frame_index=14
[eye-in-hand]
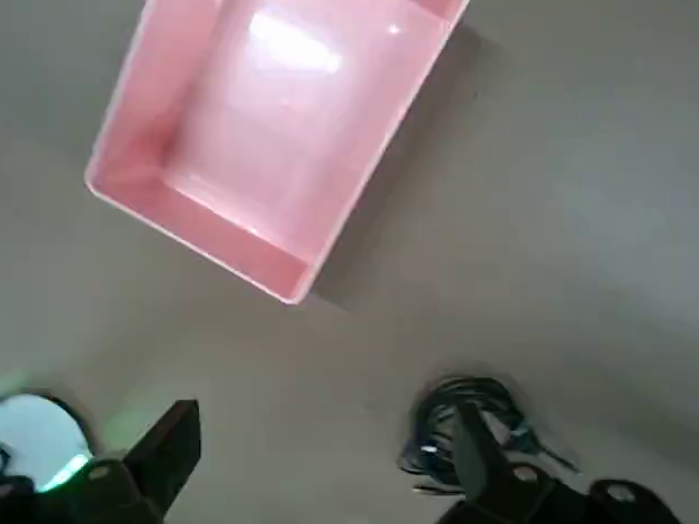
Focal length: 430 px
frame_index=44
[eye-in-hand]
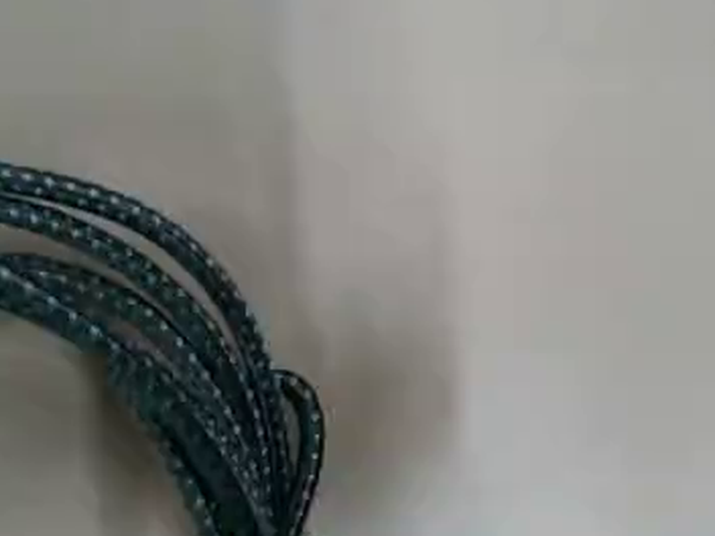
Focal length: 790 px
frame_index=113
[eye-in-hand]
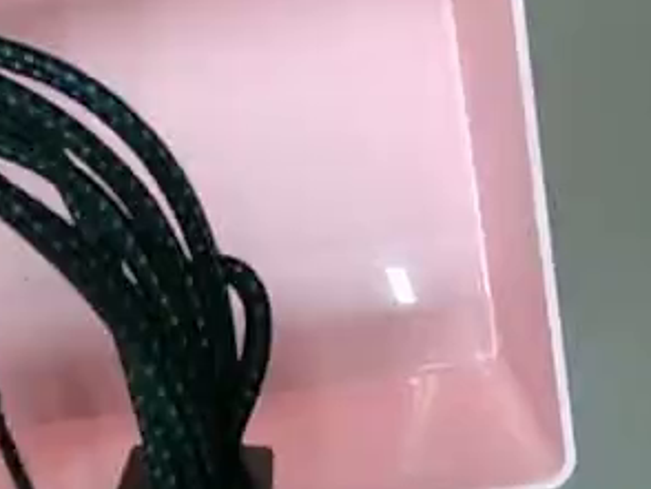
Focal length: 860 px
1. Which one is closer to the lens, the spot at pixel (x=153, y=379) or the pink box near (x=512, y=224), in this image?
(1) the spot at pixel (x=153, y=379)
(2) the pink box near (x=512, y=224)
(1) the spot at pixel (x=153, y=379)
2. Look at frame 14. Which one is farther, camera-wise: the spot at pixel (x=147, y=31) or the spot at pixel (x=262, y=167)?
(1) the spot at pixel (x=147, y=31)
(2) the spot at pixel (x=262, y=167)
(2) the spot at pixel (x=262, y=167)
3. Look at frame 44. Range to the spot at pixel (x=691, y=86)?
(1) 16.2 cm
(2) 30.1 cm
(1) 16.2 cm
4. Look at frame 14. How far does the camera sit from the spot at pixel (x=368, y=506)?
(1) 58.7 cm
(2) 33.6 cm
(1) 58.7 cm
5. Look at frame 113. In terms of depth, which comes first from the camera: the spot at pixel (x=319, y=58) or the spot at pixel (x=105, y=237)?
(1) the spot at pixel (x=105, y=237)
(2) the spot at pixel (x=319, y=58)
(1) the spot at pixel (x=105, y=237)
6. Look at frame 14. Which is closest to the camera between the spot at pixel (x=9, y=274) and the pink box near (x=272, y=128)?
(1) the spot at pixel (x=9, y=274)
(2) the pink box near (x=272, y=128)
(2) the pink box near (x=272, y=128)
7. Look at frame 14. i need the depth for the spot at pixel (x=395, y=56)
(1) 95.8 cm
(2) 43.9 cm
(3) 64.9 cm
(2) 43.9 cm
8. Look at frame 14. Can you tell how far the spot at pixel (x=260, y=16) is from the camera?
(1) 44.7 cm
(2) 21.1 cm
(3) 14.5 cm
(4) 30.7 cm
(1) 44.7 cm
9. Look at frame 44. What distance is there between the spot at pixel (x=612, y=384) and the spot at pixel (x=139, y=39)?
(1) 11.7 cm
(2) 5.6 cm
(1) 11.7 cm
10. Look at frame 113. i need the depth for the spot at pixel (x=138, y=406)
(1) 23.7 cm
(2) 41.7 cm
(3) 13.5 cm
(3) 13.5 cm
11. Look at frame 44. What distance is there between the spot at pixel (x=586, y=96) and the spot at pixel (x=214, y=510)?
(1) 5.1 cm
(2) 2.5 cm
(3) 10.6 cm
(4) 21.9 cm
(3) 10.6 cm
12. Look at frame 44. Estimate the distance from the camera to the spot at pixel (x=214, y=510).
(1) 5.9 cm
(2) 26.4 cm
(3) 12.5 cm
(3) 12.5 cm
